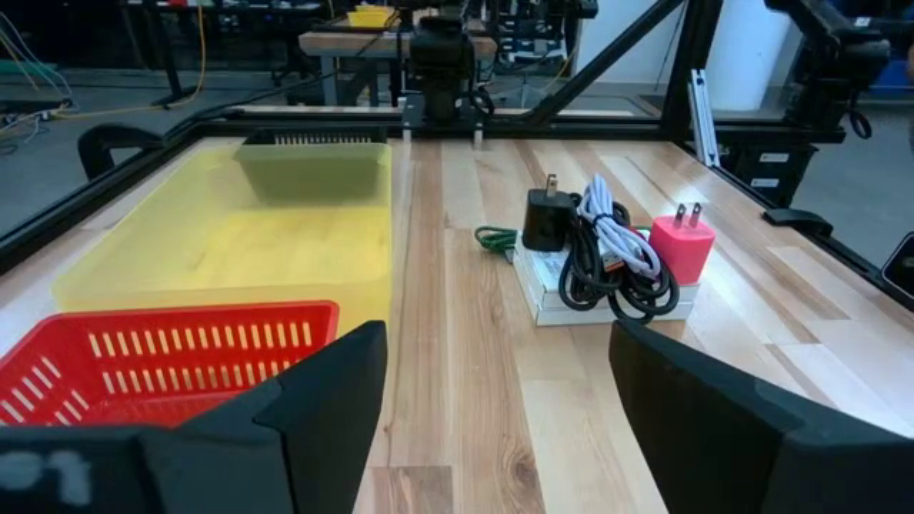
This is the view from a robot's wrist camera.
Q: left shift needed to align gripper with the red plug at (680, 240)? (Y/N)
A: N.
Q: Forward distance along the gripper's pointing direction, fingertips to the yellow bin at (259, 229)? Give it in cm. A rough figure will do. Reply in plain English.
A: To be level with the yellow bin at (259, 229), the gripper must still advance 34 cm.
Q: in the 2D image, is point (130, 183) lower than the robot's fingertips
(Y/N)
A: N.
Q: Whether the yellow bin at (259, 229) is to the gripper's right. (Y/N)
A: N.
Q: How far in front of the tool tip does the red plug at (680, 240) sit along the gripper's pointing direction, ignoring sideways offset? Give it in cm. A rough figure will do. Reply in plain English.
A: The red plug at (680, 240) lies ahead of the gripper tips, along the gripper axis, by 20 cm.
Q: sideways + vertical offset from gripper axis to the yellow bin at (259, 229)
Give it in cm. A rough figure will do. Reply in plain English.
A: To center the yellow bin at (259, 229) on the tool axis, the gripper moves 21 cm to the left and 7 cm down.
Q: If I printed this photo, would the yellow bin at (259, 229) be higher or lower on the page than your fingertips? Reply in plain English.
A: In the photo, the yellow bin at (259, 229) appears higher than the fingertips.
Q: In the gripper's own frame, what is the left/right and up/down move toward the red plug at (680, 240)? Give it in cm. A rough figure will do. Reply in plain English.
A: To line the gripper up with the red plug at (680, 240) in its own frame, it should move 14 cm to the right and 4 cm down.
